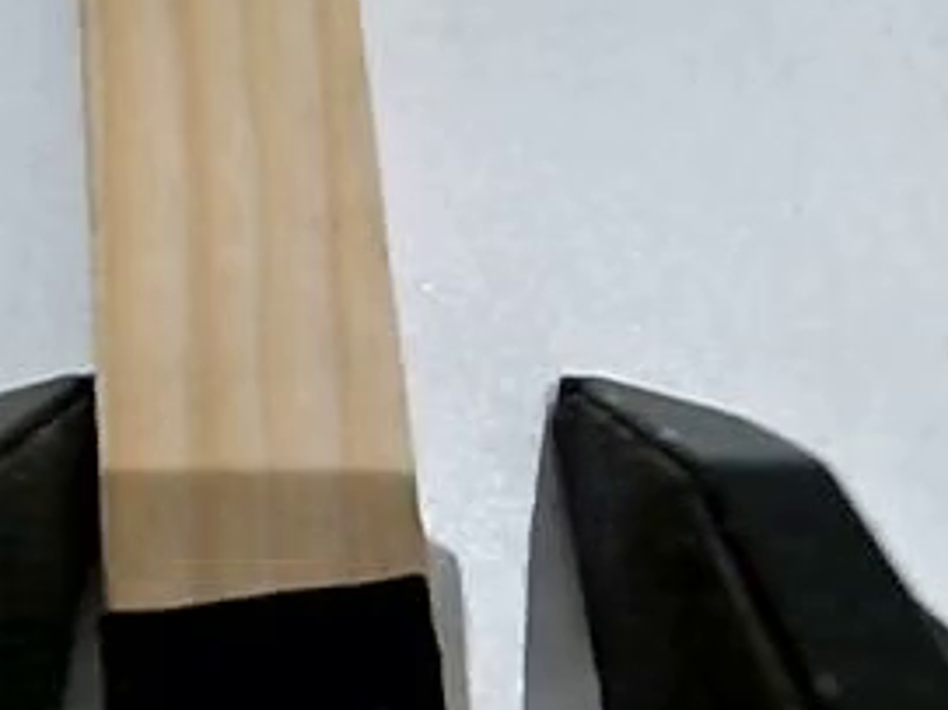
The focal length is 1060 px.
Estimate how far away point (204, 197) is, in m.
0.10
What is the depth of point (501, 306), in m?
0.10
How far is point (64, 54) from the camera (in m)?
0.11
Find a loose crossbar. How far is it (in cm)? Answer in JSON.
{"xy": [225, 68], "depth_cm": 9.8}
